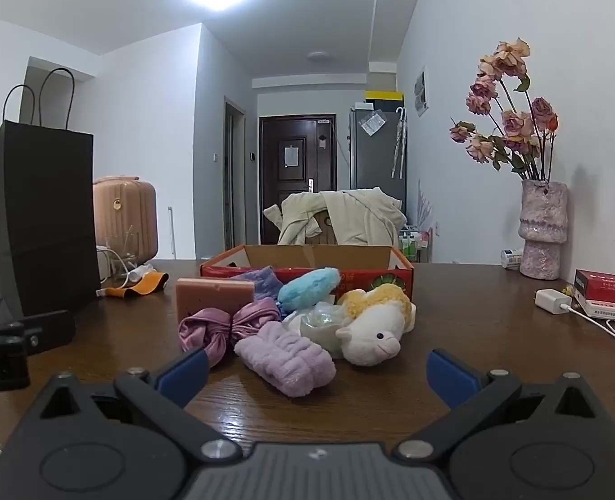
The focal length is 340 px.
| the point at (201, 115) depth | 3.0m |
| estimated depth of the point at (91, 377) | 0.3m |
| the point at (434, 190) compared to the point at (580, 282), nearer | The point at (580, 282) |
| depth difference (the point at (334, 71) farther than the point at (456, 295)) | 3.7m |
